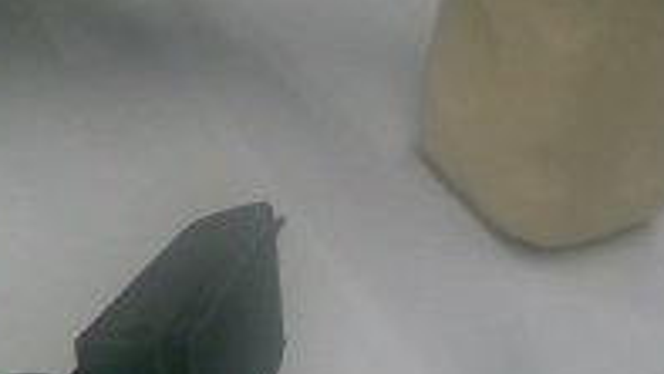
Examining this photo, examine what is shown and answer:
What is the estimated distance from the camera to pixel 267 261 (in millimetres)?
93

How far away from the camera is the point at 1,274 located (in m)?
0.200

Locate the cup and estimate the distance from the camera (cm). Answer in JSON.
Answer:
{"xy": [594, 65], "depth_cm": 18.7}

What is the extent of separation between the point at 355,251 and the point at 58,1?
17.5 centimetres

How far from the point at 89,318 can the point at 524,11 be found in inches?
5.45

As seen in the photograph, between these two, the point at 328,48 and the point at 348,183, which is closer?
the point at 348,183

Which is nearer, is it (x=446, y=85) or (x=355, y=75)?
(x=446, y=85)

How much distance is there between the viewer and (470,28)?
221 mm

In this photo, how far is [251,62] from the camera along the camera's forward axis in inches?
11.99

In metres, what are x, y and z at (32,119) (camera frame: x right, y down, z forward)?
(-0.093, -0.021, 0.253)

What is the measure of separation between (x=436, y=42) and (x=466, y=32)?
0.061ft

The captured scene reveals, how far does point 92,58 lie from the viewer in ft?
0.943

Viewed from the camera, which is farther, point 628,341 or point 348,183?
point 348,183

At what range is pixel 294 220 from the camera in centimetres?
23.2

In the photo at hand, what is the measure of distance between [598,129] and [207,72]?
155 mm

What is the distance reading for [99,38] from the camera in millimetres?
300

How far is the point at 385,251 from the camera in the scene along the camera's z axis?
226 millimetres

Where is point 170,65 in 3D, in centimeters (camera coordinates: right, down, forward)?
(-5.9, -4.5, 29.2)
